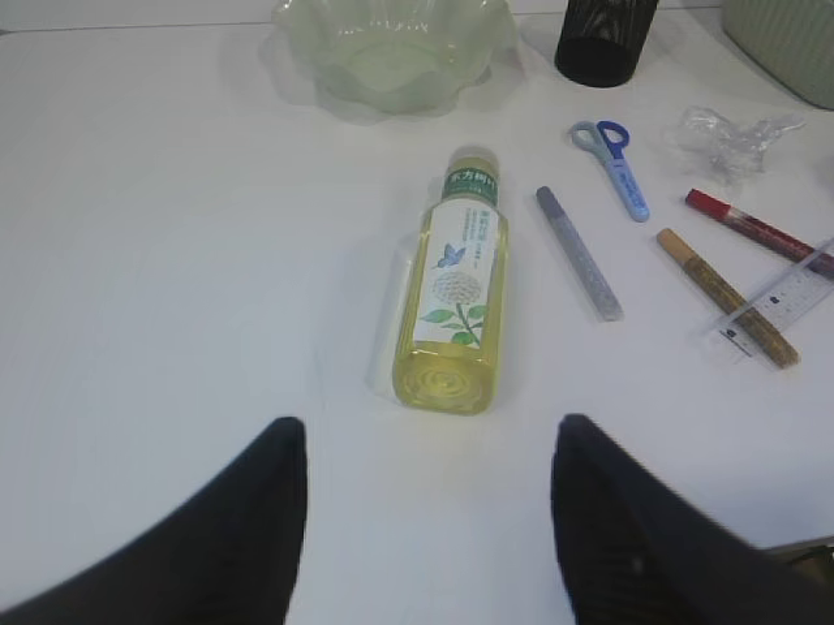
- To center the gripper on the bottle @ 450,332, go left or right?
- Right
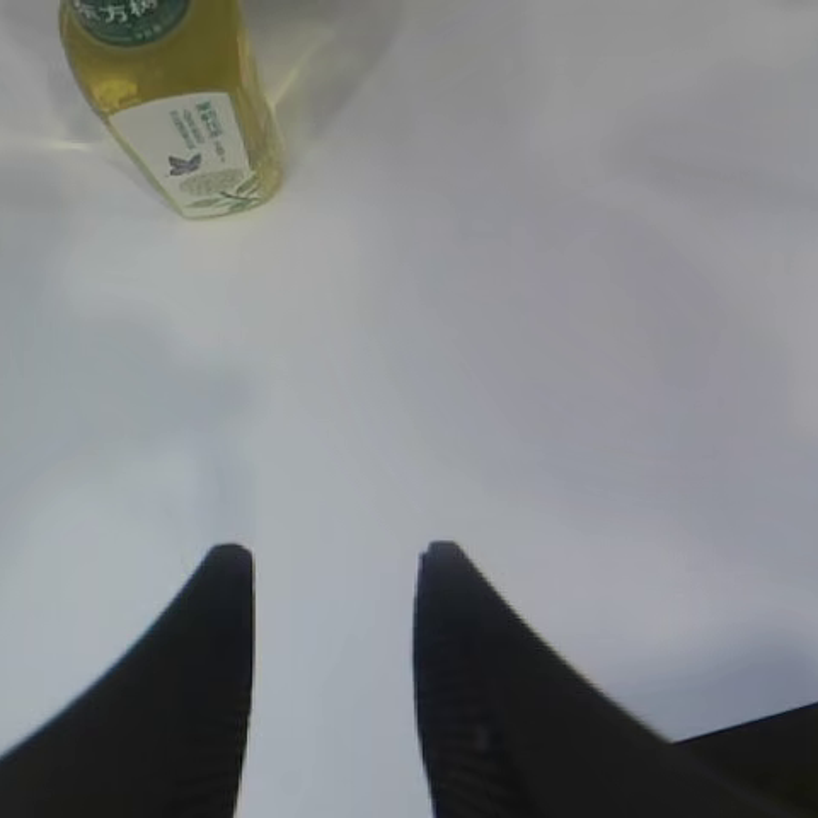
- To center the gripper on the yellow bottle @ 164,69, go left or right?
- Left
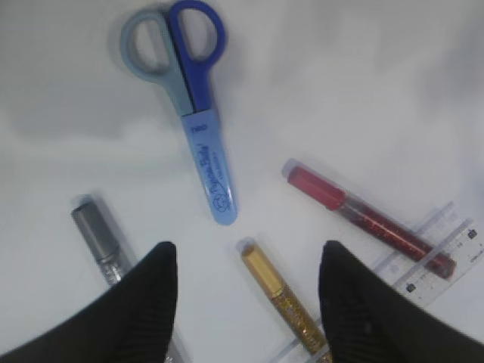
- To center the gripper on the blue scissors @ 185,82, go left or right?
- Left
